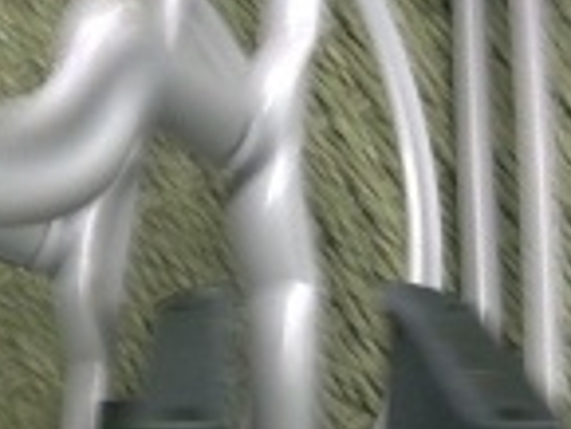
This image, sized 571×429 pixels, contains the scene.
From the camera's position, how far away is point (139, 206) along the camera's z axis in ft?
0.730

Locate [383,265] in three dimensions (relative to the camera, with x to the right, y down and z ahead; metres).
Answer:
(0.025, 0.013, 0.217)

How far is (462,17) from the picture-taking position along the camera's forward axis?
241mm

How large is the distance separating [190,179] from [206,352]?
13.7 cm

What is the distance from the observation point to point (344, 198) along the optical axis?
223 mm

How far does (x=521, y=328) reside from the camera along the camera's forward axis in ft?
0.692

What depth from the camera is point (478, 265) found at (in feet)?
0.707

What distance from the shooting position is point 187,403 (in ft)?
0.263

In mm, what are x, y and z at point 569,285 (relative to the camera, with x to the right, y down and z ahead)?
(69, 18, 212)

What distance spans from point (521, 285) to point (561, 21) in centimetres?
7.8

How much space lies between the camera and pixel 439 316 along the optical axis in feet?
0.333

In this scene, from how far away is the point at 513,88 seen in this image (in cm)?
23.5

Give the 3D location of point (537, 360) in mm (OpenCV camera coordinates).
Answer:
(59, 35, 203)

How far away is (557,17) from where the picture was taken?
0.804 ft

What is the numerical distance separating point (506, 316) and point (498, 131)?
5.1cm
